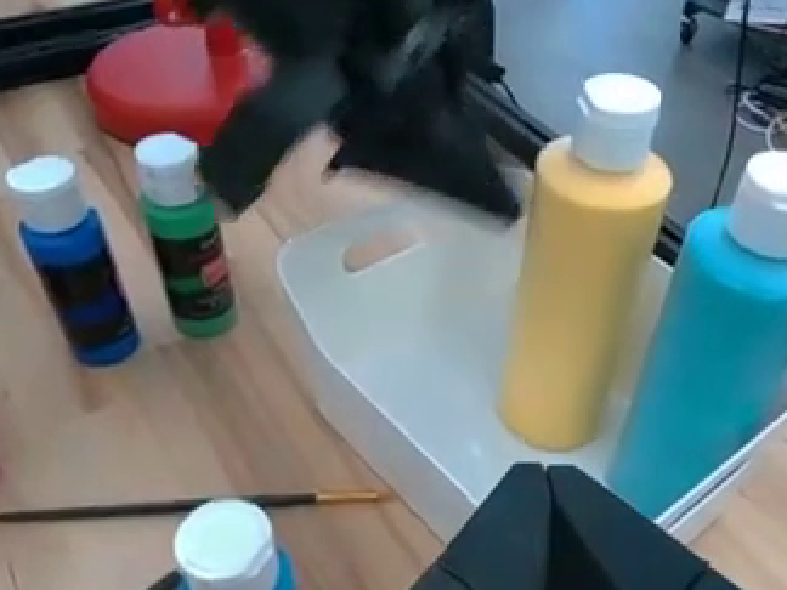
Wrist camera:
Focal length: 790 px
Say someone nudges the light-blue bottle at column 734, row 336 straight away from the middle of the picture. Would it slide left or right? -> right
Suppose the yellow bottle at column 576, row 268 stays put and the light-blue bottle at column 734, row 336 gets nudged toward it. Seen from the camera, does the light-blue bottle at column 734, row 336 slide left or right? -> left
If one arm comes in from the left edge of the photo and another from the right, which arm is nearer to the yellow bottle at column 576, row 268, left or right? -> right
